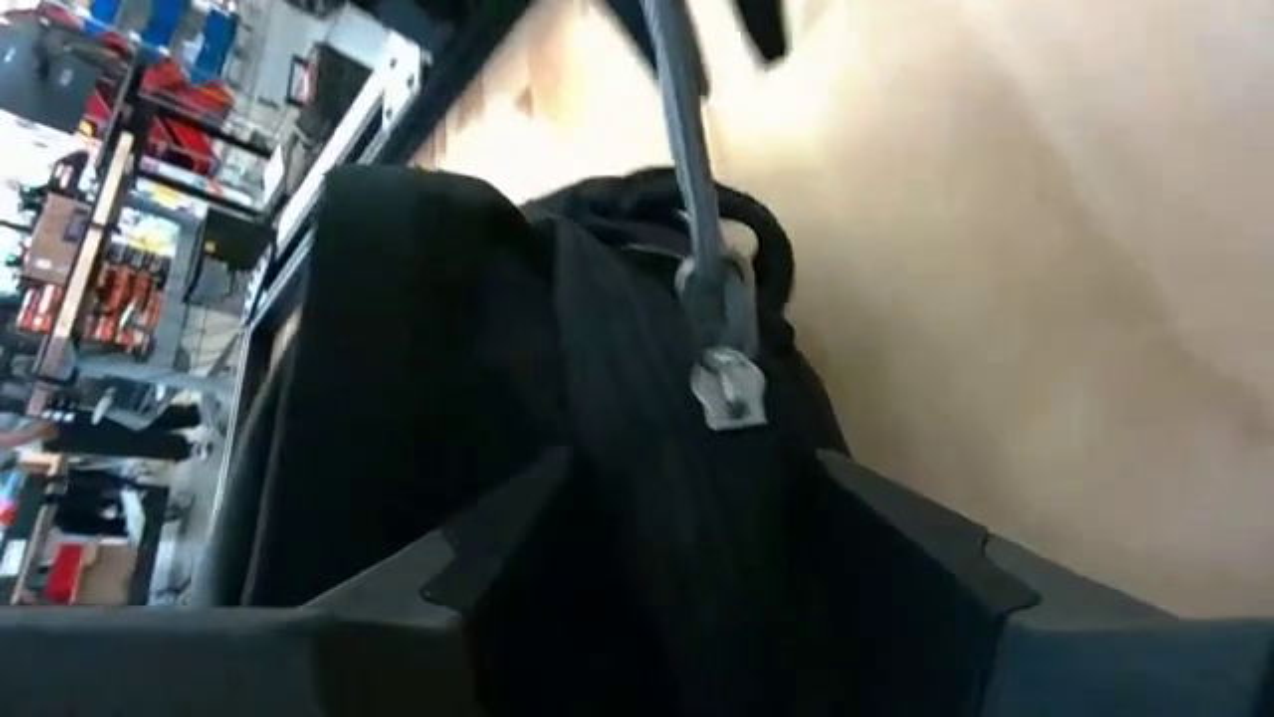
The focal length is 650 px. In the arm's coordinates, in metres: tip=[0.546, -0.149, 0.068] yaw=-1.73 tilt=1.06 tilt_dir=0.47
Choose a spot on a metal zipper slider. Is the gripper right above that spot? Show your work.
Metal zipper slider: at (727, 383)
Spot straight below the gripper: (701, 476)
Gap right in the image ≈ 0.016 m
Gap up in the image ≈ 0.009 m
Image right, in the arm's axes = (cos(yaw), sin(yaw)) = (cos(-1.73), sin(-1.73)) = (-0.159, -0.987)
Image up, in the arm's axes = (-sin(yaw), cos(yaw)) = (0.987, -0.159)
Move = gap right · image right + gap up · image up = 0.016 · (-0.159, -0.987) + 0.009 · (0.987, -0.159) = (0.006, -0.017) m
Target = tip + move = (0.546, -0.149) + (0.006, -0.017) = (0.552, -0.166) m
Distance to move = √(0.006² + (-0.017)²) = 0.018 m
Lined up (within 0.02 m)? 0.018 < 0.02, so yes
